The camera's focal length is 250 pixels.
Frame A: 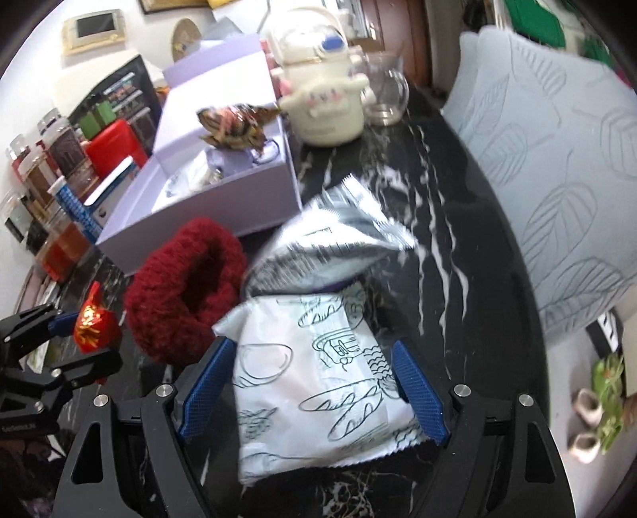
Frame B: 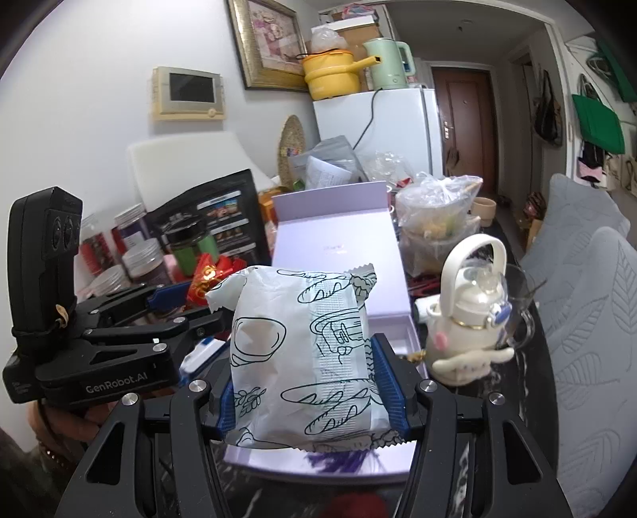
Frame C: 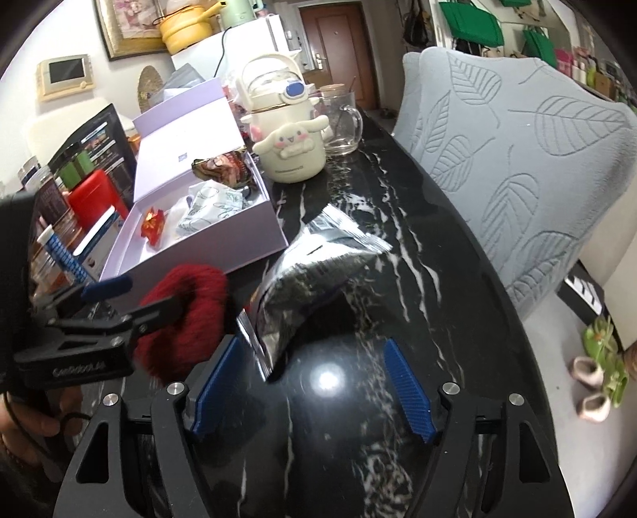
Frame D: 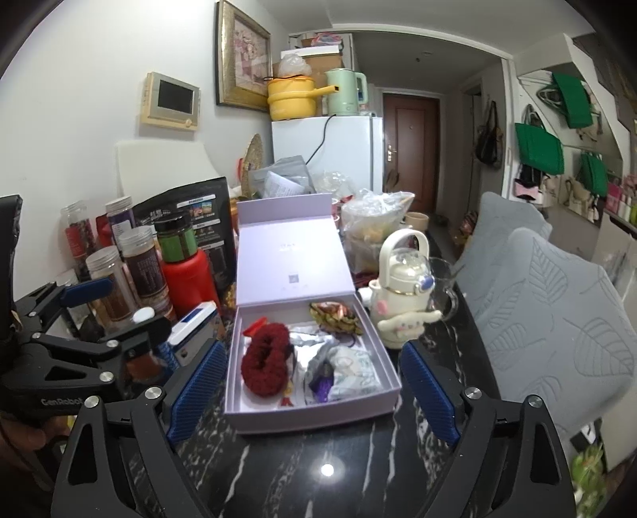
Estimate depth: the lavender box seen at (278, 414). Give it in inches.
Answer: 9.8 inches
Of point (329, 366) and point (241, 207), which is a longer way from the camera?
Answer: Point (241, 207)
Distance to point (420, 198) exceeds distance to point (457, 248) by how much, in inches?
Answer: 56.2 inches
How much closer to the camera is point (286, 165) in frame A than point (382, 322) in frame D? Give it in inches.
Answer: 6.5 inches
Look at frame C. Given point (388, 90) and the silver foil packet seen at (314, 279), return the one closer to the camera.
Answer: The silver foil packet seen at (314, 279)
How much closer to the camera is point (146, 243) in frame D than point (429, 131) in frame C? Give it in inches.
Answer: 2.3 inches
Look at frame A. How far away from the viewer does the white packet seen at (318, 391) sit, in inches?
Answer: 3.2 inches
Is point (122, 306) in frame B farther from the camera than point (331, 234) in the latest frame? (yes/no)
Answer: No
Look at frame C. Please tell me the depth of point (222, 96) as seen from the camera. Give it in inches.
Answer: 16.5 inches
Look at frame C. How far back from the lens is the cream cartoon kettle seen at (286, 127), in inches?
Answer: 10.1 inches
